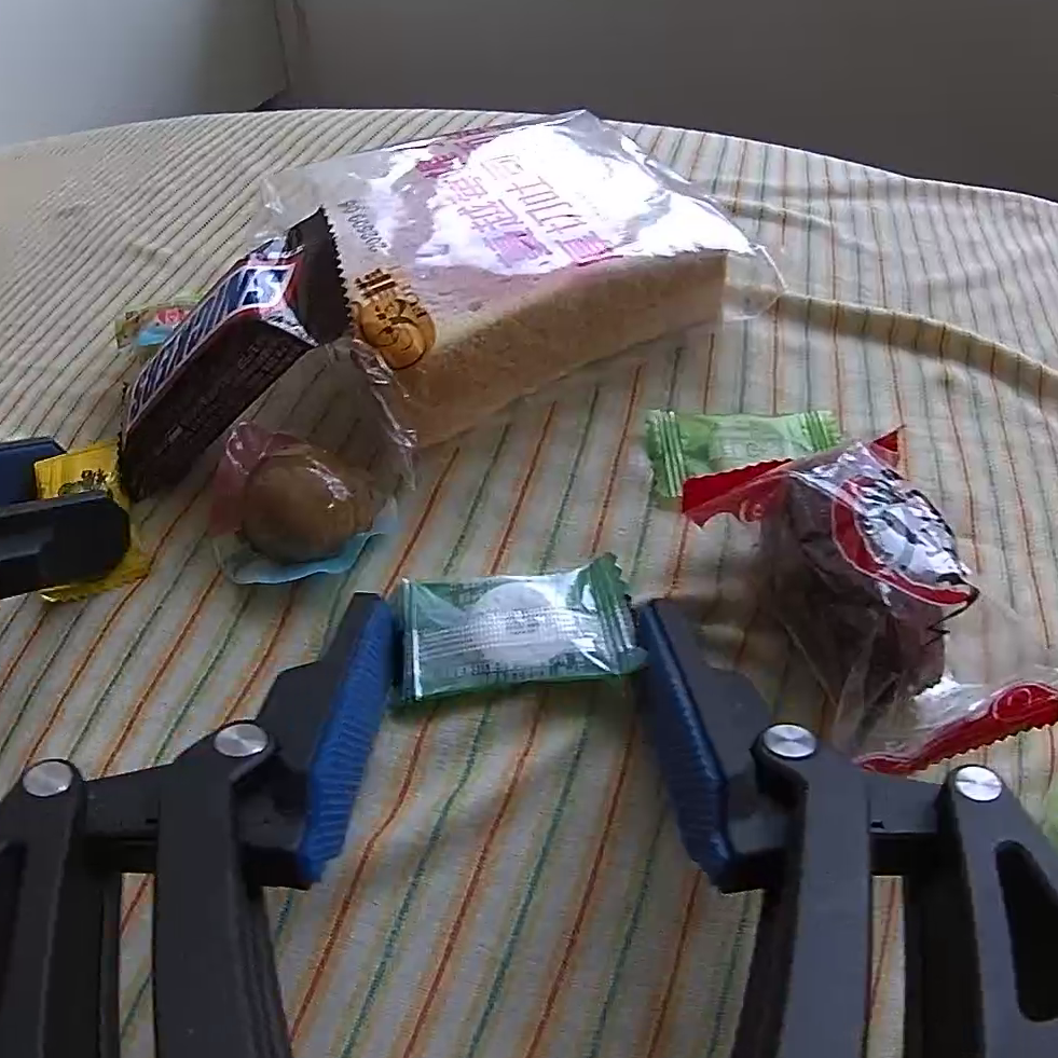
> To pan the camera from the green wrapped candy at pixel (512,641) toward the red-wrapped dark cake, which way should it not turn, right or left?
Left.
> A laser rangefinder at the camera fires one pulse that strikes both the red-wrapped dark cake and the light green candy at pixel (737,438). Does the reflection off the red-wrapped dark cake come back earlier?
Yes.
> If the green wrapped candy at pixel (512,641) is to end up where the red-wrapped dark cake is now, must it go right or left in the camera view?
Right.
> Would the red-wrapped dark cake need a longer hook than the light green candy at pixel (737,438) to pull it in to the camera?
No.
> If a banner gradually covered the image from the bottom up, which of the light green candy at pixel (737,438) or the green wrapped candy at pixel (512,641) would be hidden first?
The green wrapped candy.
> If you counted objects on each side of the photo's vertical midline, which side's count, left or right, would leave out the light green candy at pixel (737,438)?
Left.
